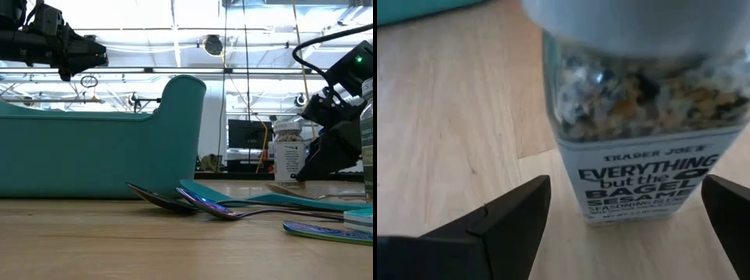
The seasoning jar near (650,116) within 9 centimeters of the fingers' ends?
Yes

